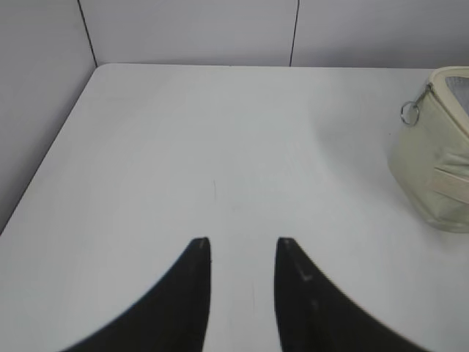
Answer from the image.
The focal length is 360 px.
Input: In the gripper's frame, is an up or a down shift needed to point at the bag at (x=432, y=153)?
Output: Move down.
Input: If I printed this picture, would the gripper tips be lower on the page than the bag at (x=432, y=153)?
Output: Yes.
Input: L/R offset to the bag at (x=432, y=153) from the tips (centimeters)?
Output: Best guess: 21 centimeters right.
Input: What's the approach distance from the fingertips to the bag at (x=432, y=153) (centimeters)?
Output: That'd be 27 centimeters.
